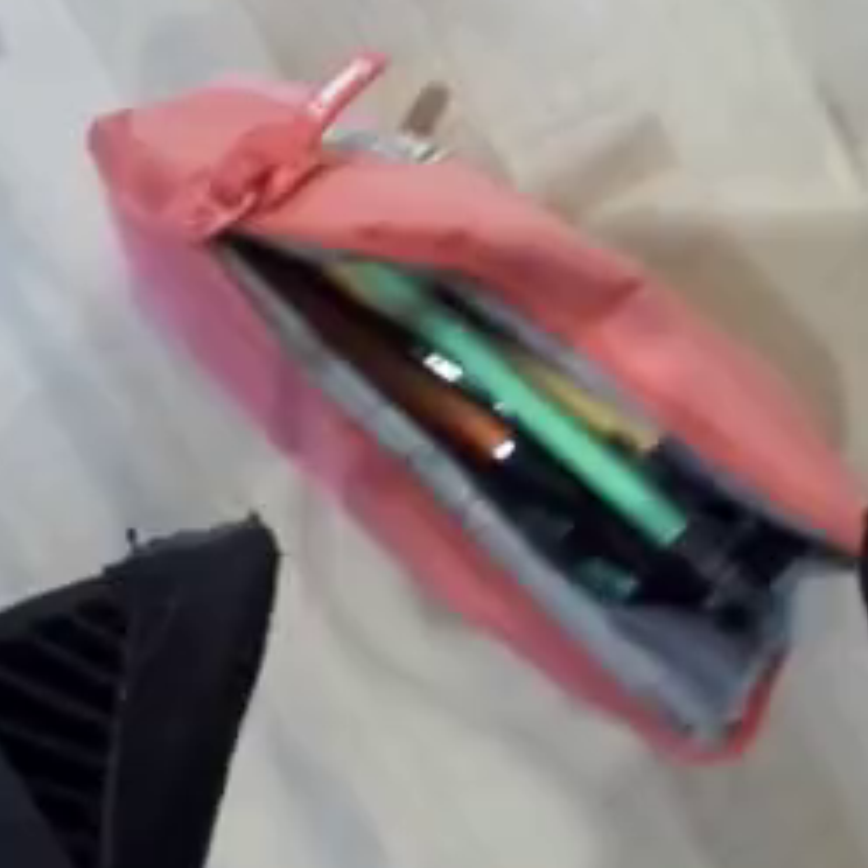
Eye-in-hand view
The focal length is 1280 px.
How far should the jaws open to grab the bag seen at 260,201?
a. 27.0 cm
b. 9.2 cm
c. 15.8 cm
=> b. 9.2 cm
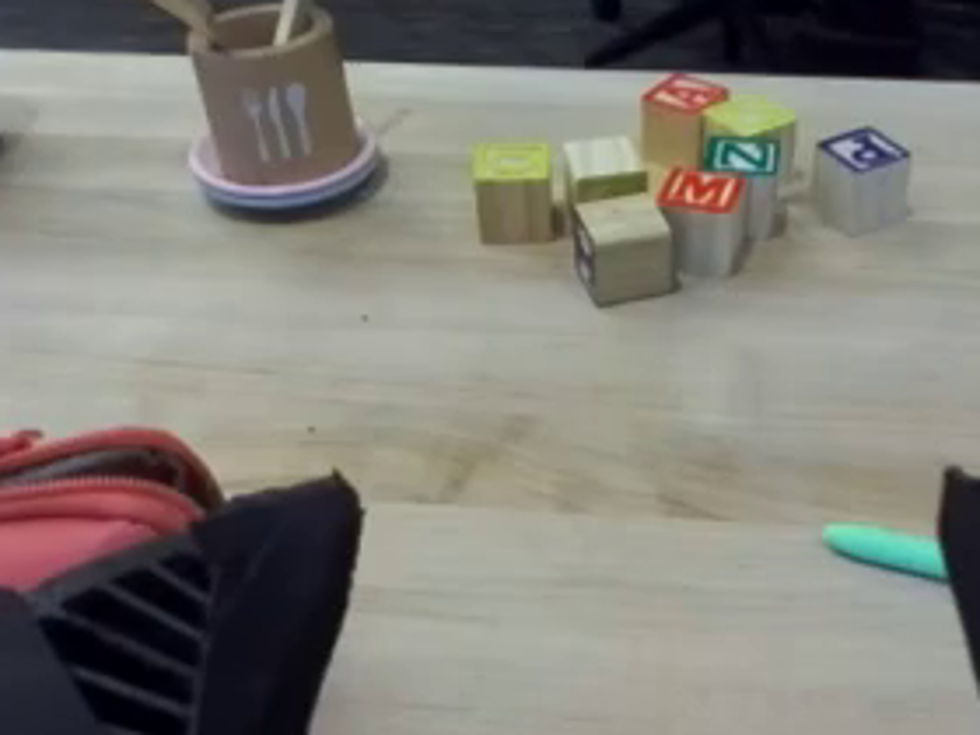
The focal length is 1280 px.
How far should the jaws open to grab the cup?
a. 3.5 cm
b. 9.0 cm
c. 14.4 cm
d. 5.6 cm
=> d. 5.6 cm
